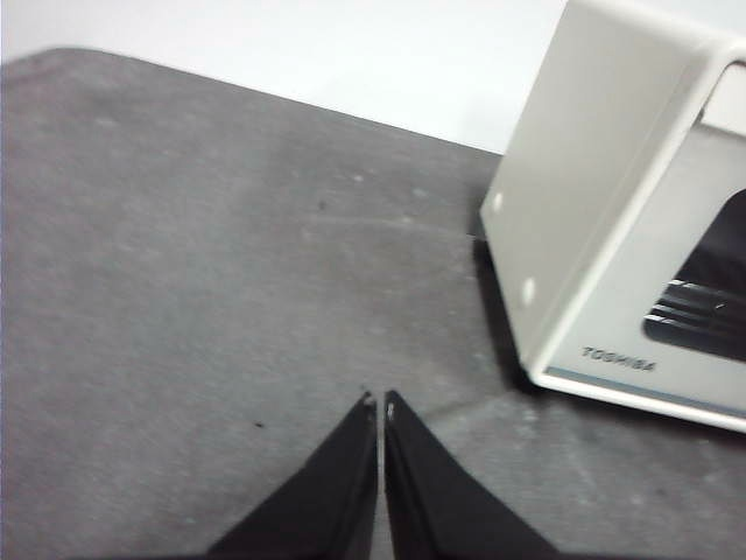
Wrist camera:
Straight-line range from the fingertips to the oven at x=606, y=198: 6.8 in.
